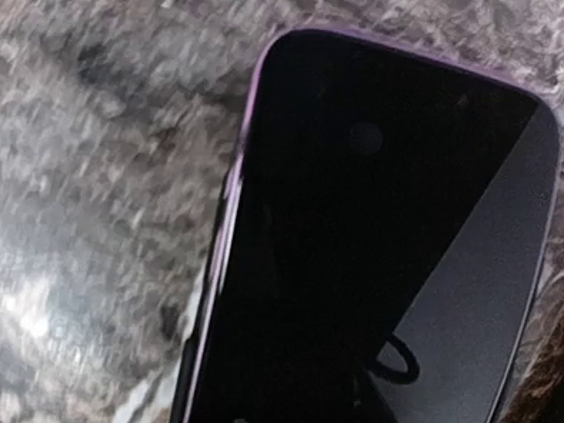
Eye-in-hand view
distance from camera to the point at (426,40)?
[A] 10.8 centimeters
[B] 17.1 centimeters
A
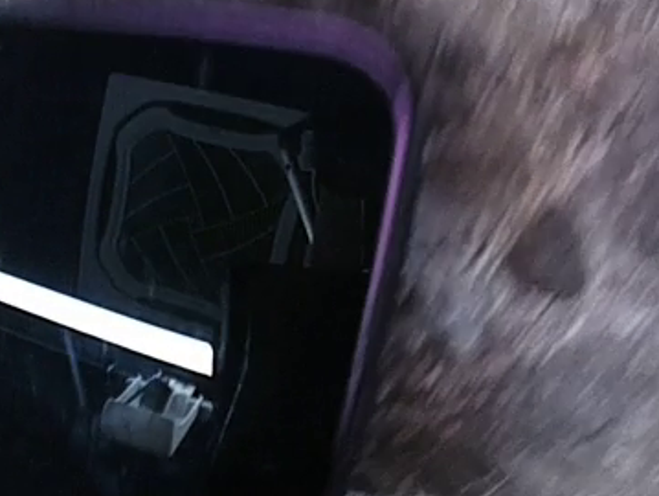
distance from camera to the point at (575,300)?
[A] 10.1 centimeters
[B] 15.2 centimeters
A
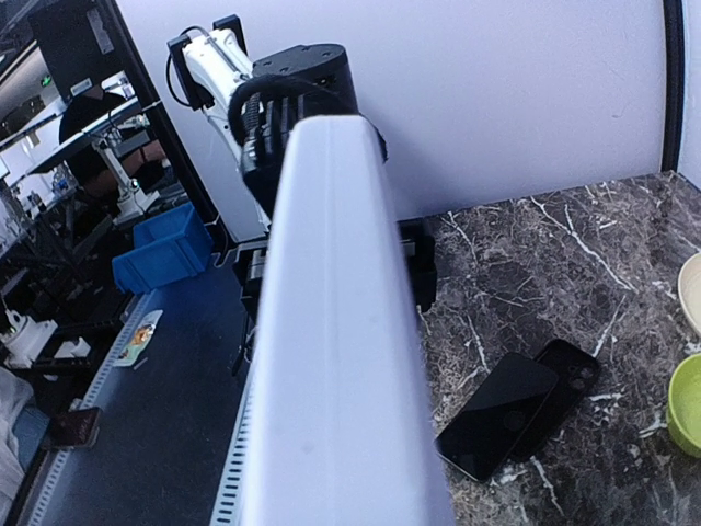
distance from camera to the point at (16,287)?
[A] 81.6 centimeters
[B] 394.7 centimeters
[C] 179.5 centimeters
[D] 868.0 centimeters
C
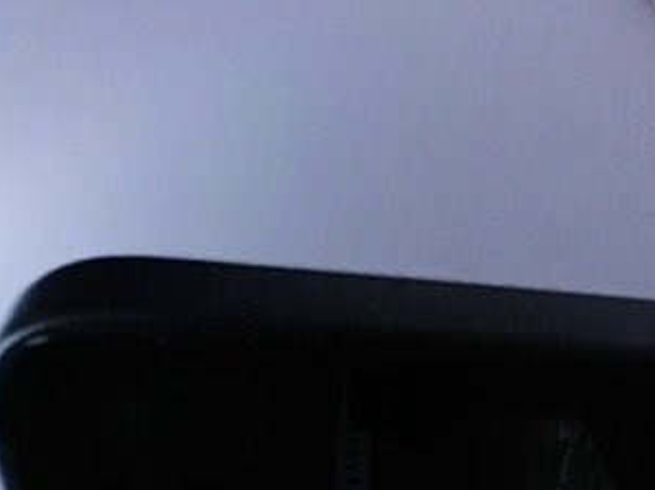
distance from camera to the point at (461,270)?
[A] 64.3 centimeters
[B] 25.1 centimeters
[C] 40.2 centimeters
A
